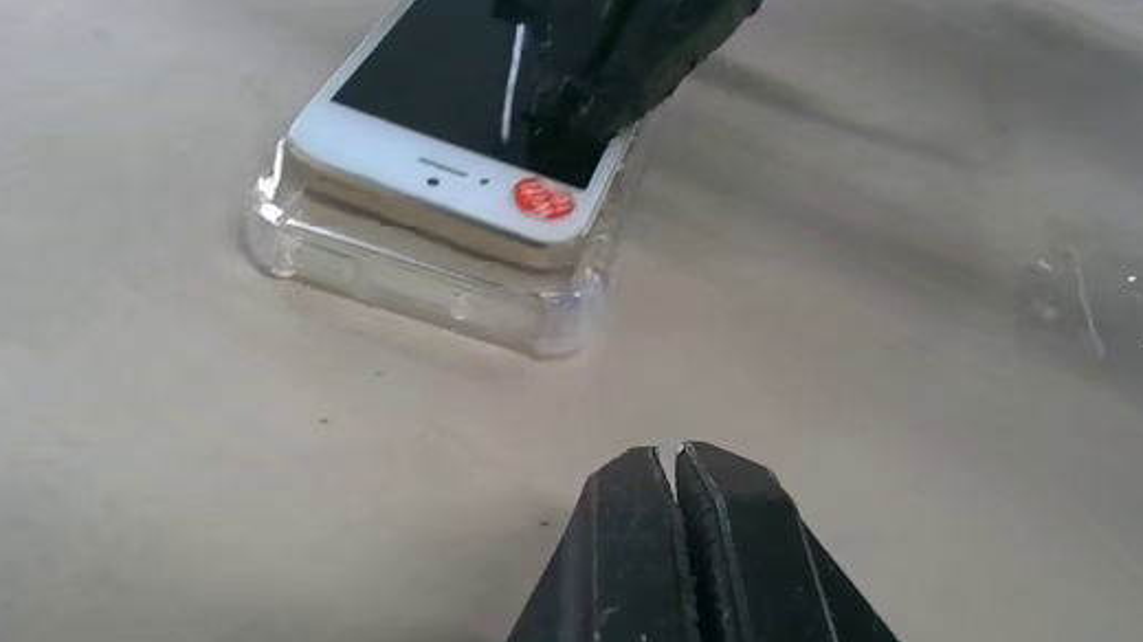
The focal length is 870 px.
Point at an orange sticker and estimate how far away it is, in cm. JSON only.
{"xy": [541, 198], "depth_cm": 14.7}
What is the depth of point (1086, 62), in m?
0.259
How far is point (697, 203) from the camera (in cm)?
17.3
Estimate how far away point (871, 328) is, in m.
0.163
